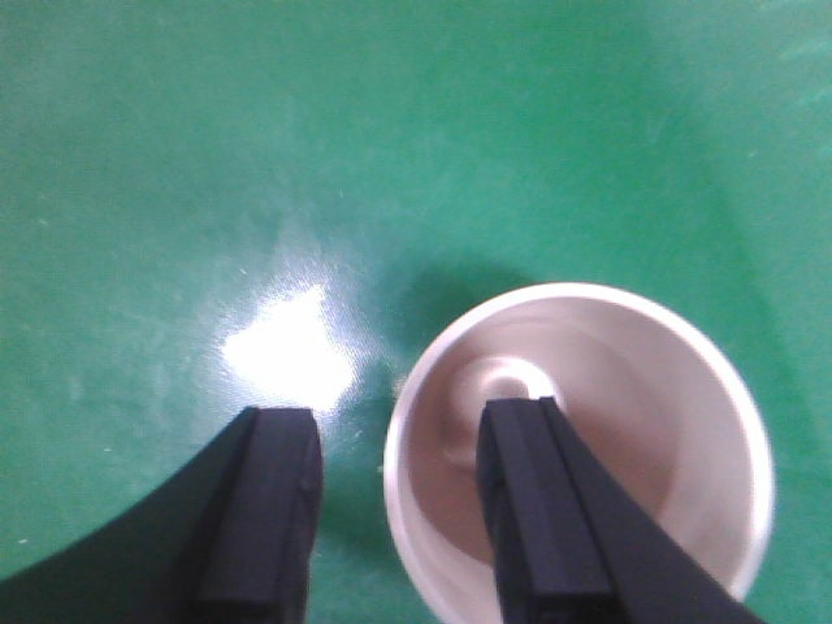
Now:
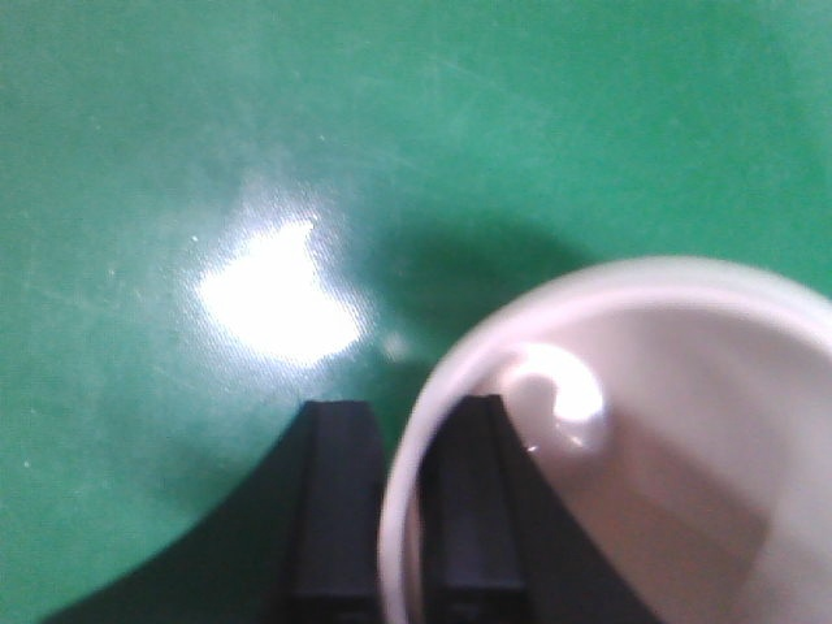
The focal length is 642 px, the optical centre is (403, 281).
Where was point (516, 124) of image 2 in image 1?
[490, 181]
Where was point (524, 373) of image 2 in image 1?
[498, 376]
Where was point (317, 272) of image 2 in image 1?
[336, 297]
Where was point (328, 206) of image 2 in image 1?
[345, 245]
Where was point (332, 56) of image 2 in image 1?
[348, 133]
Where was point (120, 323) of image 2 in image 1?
[183, 337]
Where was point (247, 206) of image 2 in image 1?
[283, 245]
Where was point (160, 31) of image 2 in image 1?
[219, 117]
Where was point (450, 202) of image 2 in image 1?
[439, 241]
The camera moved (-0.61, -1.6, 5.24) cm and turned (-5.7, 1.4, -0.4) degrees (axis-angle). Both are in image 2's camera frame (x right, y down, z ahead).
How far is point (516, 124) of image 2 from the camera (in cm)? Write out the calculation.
In image 1: (490, 181)
Lens distortion: small
With the camera's turn undone = (490, 181) rotated by (5.7, -1.4, 0.4) degrees = (477, 115)
Disparity in x = 477 − 516 = -39 px
Pixels from centre = 477 − 403 = 74 px
Depth = (focal length × move right − pixels from centre × move ahead) ÷ disparity = (642 × (-0.61) − 74 × 5.24) ÷ (-39) = (-391.62 − 387.76) ÷ (-39) = -779.38 ÷ (-39) = 20.0 cm
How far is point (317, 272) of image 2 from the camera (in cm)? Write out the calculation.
In image 1: (336, 297)
Lens distortion: small
With the camera's turn undone = (336, 297) rotated by (5.7, -1.4, 0.4) degrees = (320, 232)
Disparity in y = 232 − 272 = -40 px
Pixels from centre = 232 − 281 = -49 px
Depth = (focal length × move down − pixels from centre × move ahead) ÷ disparity = (642 × (-1.6) − (-49) × 5.24) ÷ (-40) = (-1027.2 − (-256.76)) ÷ (-40) = -770.44 ÷ (-40) = 19.3 cm
